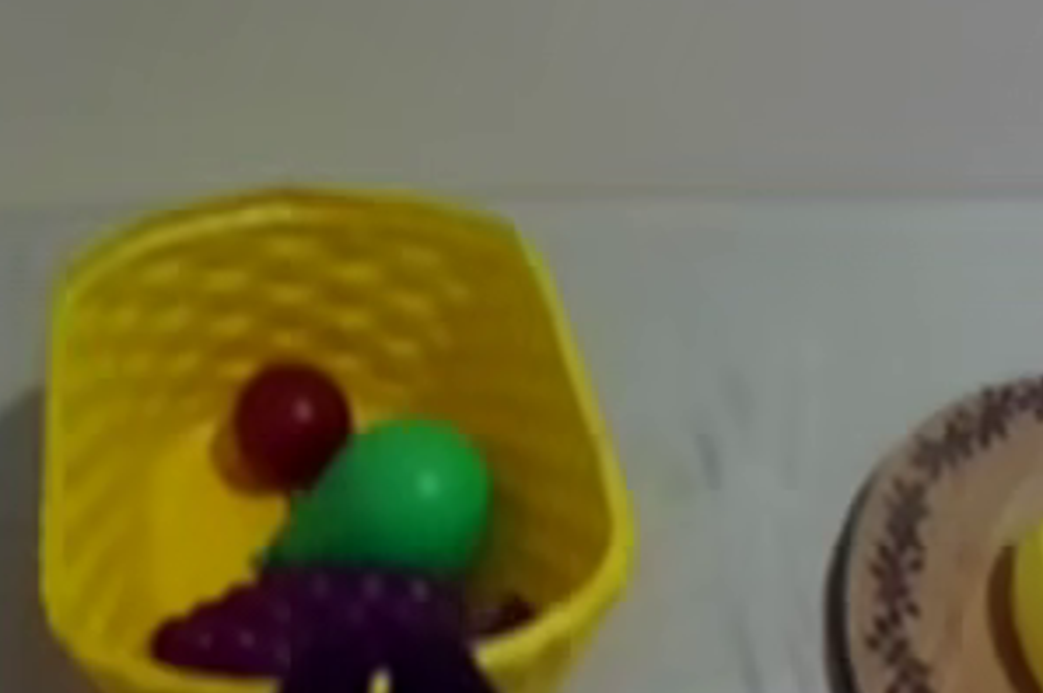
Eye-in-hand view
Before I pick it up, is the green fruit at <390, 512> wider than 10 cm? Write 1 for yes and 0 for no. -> 0
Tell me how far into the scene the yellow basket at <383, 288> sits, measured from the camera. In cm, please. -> About 57.0 cm
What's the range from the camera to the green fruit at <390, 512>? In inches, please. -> About 19.3 in
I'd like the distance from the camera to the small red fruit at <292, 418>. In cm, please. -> About 54.5 cm
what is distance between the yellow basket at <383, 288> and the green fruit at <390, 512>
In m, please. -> About 0.115 m
